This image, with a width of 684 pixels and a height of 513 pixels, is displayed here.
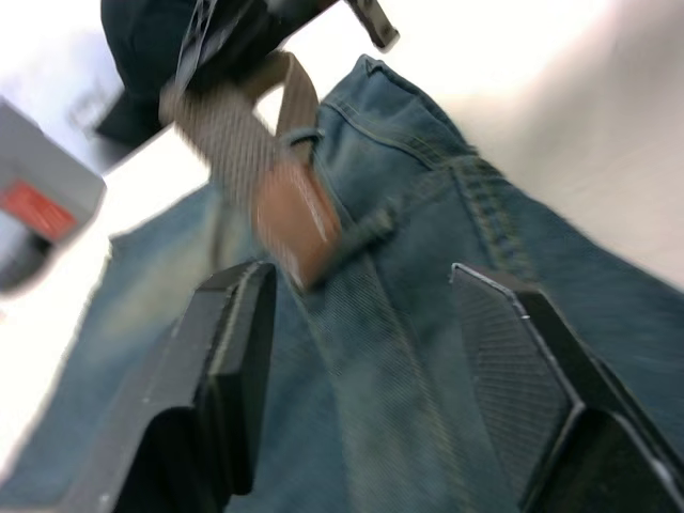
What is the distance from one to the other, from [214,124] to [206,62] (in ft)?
0.09

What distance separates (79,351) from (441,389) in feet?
1.14

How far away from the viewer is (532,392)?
2.53 inches

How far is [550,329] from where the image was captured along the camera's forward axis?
6.6cm

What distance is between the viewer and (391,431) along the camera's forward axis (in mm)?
160

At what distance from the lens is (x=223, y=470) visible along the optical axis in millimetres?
63

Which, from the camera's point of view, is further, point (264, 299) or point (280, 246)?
point (280, 246)

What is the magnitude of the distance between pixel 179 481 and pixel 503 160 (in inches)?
8.93

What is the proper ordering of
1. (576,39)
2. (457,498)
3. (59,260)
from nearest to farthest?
(457,498) < (576,39) < (59,260)

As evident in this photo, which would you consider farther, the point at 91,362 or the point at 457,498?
the point at 91,362

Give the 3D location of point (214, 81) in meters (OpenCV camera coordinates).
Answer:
(-0.055, -0.076, 0.183)

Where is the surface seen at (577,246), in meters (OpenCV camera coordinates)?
(0.092, -0.004, 0.160)

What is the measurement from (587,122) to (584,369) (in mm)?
201

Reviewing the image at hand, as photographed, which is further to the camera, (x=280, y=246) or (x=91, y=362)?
(x=91, y=362)

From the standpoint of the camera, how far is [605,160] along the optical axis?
0.636 feet

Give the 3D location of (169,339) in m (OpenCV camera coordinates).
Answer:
(-0.026, 0.013, 0.064)

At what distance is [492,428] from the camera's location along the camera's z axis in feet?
0.26

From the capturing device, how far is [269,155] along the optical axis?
188 millimetres

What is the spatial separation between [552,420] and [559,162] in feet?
0.60

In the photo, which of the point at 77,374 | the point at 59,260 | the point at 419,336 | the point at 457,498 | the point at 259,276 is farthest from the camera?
the point at 59,260

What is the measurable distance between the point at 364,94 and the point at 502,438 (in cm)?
29.2

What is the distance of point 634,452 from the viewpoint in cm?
5.1

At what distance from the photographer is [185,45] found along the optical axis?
0.19m
